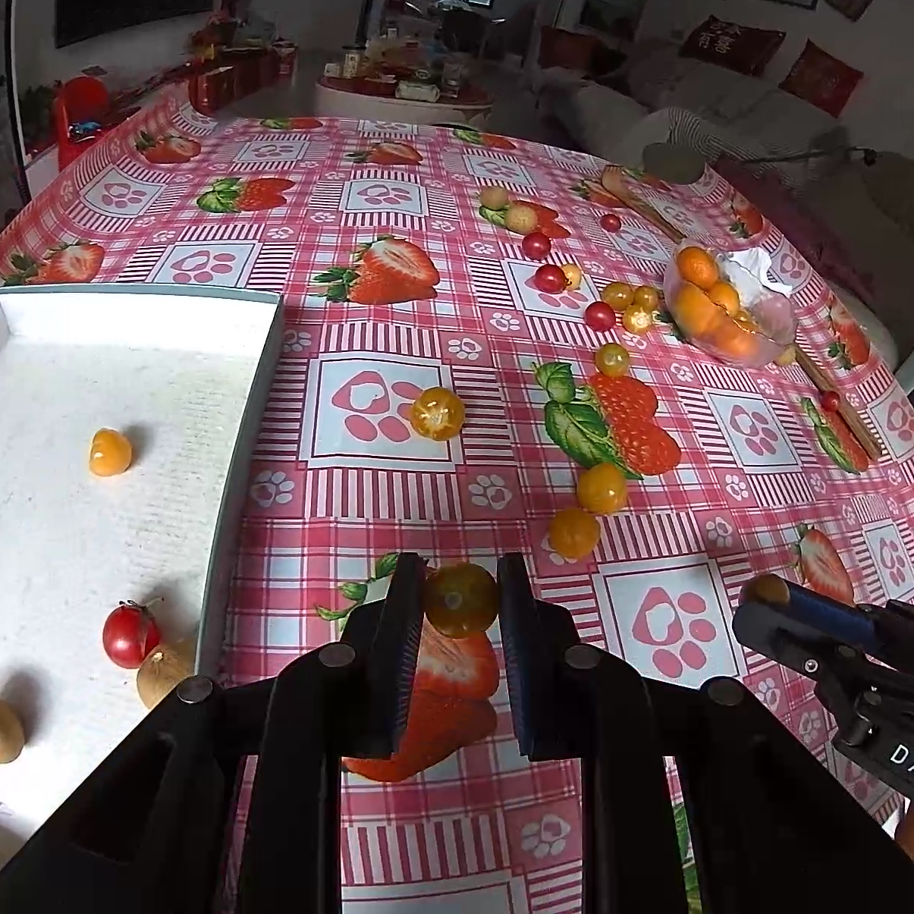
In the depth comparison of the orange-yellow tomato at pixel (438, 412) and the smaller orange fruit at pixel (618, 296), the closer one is the orange-yellow tomato.
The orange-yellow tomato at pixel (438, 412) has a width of 2.4cm.
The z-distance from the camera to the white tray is 20.8cm.
